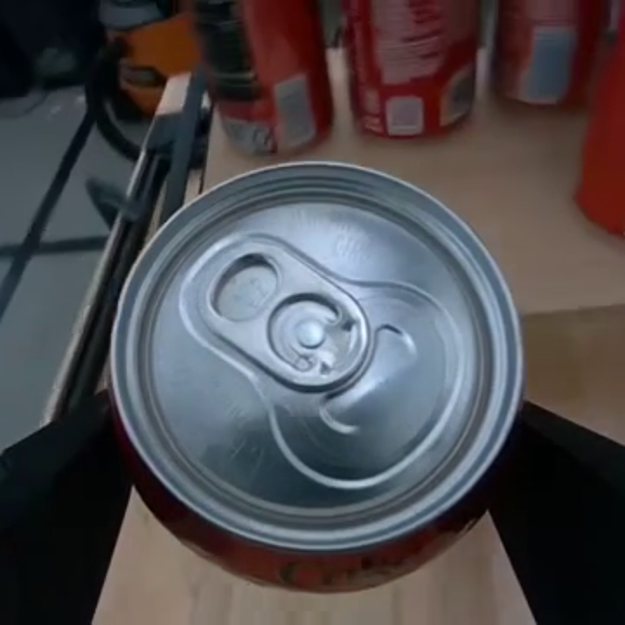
> Poking the orange can at (549, 28) so it drifts toward the red can at (259, 35): left or right side, as the camera sees it?
Right
> Would choosing the orange can at (549, 28) be an error if the request was for whichever of the orange can at (549, 28) and the red can at (259, 35) is further left in the image?
Yes
